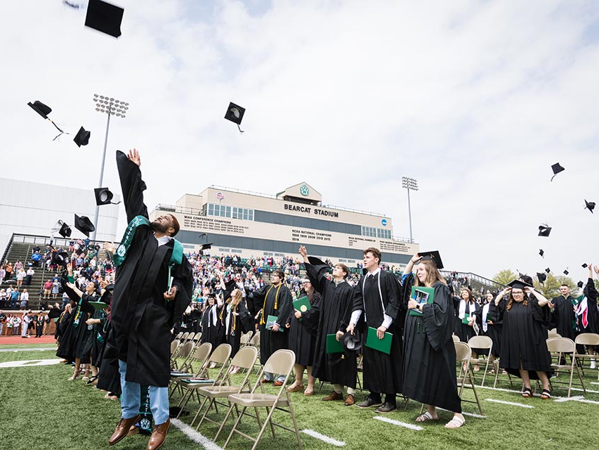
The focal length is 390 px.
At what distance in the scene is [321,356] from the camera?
19.2 feet

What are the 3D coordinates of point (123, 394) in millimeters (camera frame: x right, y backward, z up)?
(-1636, -3655, -1570)

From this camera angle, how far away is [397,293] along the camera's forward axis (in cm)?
517

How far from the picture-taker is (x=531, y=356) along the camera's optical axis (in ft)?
18.9

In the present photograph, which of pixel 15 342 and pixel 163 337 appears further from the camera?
pixel 15 342

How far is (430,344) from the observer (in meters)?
4.41

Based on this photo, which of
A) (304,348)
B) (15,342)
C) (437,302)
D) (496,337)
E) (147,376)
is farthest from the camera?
(15,342)

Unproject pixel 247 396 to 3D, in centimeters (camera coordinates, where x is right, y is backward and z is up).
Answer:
(-49, -370, -161)

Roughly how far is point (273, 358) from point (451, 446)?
1878mm

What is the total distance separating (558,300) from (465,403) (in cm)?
631

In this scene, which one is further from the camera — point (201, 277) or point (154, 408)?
point (201, 277)

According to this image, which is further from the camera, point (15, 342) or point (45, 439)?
point (15, 342)

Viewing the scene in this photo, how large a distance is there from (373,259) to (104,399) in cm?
423

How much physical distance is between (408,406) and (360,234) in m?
41.7

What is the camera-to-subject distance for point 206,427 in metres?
4.16

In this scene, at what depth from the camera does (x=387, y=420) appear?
4.46m

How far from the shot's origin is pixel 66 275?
6.33m

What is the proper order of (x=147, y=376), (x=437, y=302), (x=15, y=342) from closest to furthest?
(x=147, y=376)
(x=437, y=302)
(x=15, y=342)

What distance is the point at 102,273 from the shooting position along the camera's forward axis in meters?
21.3

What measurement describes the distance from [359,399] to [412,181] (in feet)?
153

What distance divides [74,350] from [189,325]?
23.5 feet

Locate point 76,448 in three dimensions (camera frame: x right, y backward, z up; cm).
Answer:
(-193, -341, -194)

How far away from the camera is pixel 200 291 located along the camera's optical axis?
2037 cm
